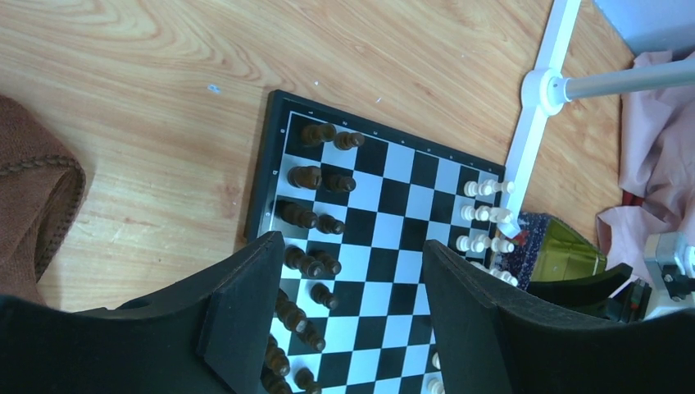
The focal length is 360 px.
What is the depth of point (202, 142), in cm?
25.2
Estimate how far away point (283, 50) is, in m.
0.278
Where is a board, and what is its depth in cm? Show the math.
Pixel: (411, 172)
Opposite edges: (313, 371), (393, 129)
Size in pixels = √((393 - 313)² + (371 - 129)²) = 255 px
Actual size ≈ 22.1 cm
Distance from the camera = focal length · actual size / size in pixels = 360 · 22.1 / 255 = 31.2 cm
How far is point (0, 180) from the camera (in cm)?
17.0
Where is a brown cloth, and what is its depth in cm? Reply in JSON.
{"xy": [42, 174], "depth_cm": 18.2}
